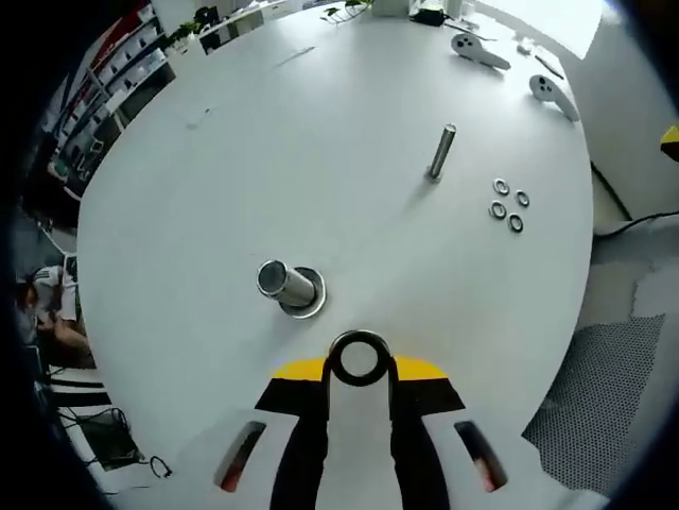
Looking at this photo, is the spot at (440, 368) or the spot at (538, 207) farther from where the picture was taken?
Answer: spot at (538, 207)
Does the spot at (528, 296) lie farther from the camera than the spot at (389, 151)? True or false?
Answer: false
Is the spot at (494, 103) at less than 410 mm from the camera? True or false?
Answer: true
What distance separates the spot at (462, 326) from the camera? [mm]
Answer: 148
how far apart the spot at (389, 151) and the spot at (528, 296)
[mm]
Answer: 184
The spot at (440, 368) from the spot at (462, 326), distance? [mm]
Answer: 34
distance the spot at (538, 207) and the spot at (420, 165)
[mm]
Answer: 136
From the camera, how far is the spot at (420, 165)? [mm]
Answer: 189
